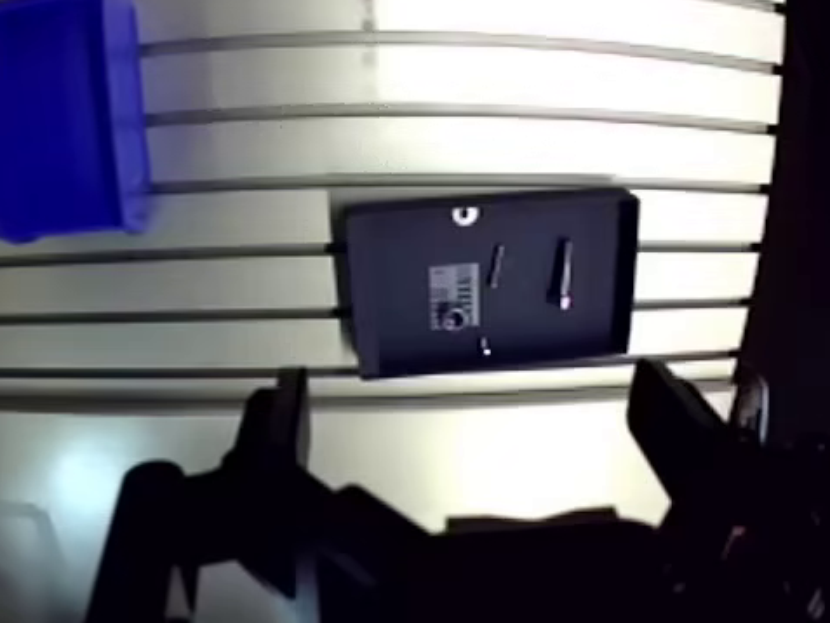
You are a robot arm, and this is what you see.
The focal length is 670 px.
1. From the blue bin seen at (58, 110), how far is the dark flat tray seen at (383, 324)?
The distance is about 287 millimeters.
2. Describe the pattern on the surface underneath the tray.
Parallel dark grooves
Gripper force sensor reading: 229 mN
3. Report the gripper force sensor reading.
The gripper force sensor reads 229 mN.
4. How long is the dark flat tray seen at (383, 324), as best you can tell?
Around 223 millimeters long.
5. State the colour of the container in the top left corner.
The container in the top left corner is blue.
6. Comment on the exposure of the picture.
The pale surface is brightly lit and washed out in places, while the gripper is almost completely black.
